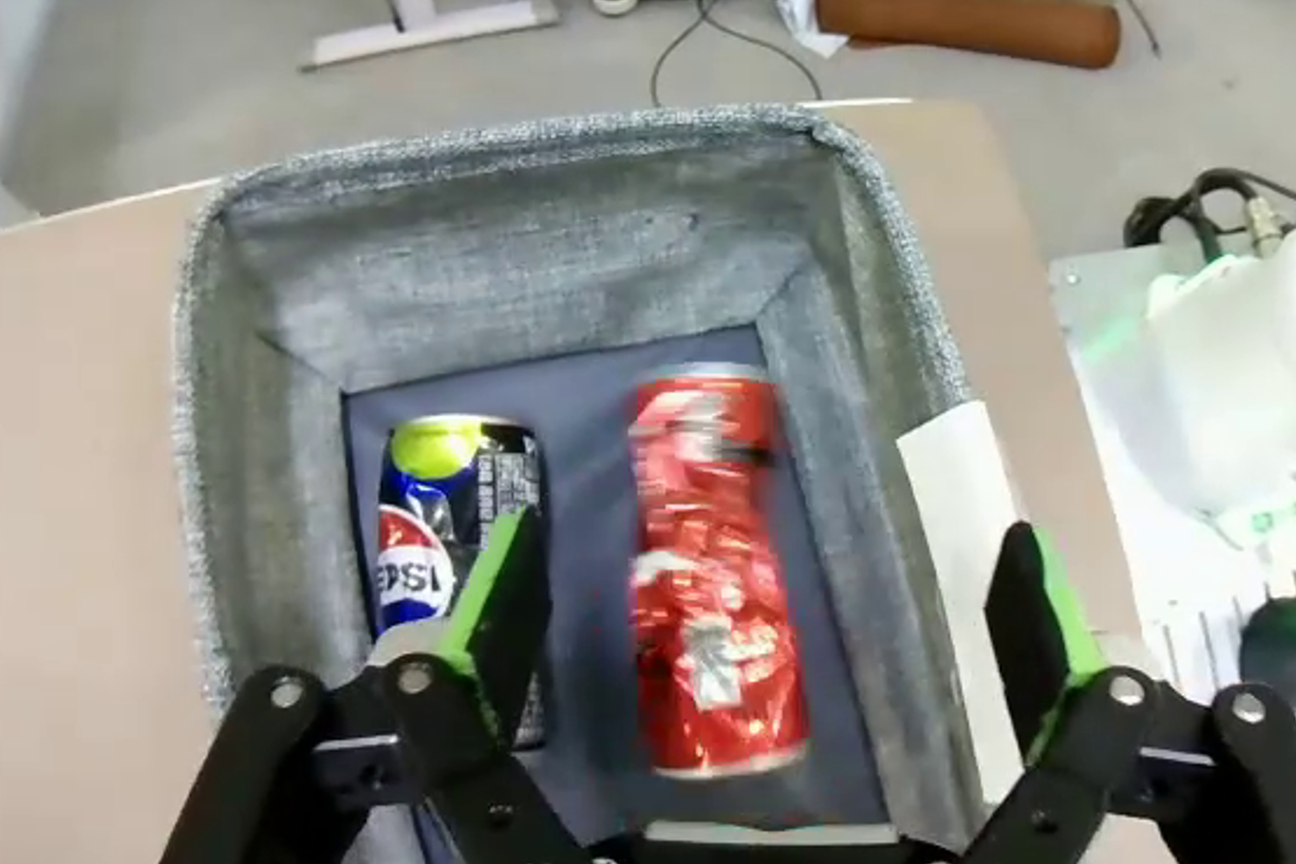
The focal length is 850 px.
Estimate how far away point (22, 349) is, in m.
0.30
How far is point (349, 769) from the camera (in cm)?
9.3
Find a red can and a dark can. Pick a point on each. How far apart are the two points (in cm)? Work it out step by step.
Red can: pixel (720, 659), depth ~ 23.2 cm
Dark can: pixel (461, 472), depth ~ 25.2 cm
Difference in the image plane ~ 9.5 cm
Depth difference = 25.2 - 23.2 = 2.0 cm
Total distance = sqrt(difference in the image plane**2 + depth difference**2) = sqrt(9.5**2 + 2.0**2) = 9.7 cm
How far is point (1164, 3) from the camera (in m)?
1.71
